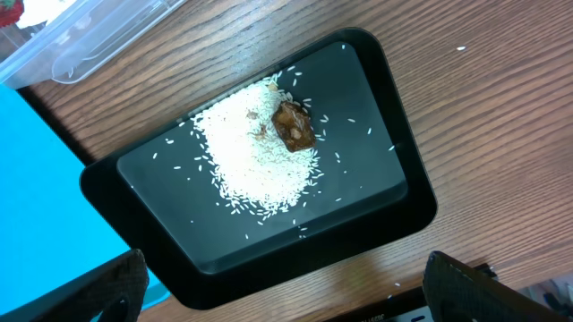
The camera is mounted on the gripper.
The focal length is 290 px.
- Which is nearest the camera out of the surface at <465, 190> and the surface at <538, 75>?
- It's the surface at <538, 75>.
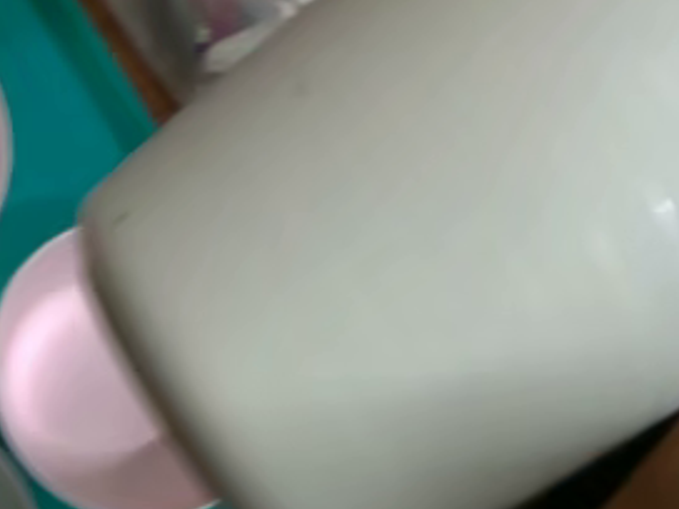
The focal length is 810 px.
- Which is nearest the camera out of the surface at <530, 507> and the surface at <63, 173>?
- It's the surface at <63, 173>.
